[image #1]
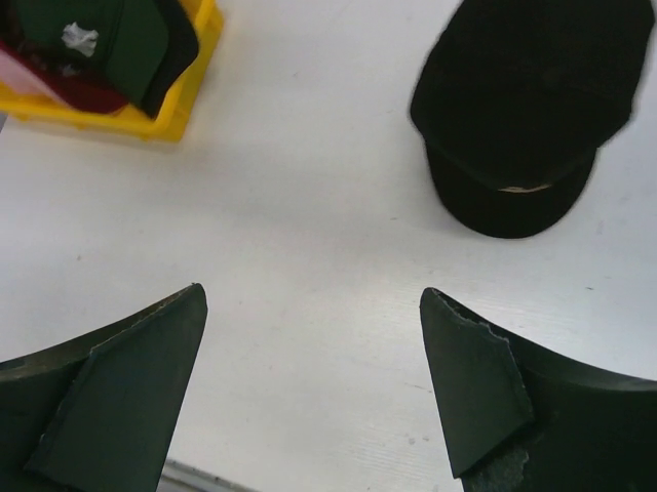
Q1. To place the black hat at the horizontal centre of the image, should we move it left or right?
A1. left

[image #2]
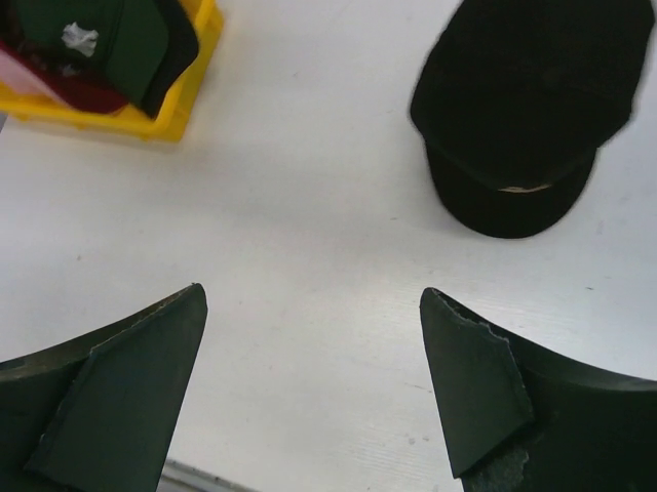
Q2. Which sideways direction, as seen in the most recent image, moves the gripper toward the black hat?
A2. right

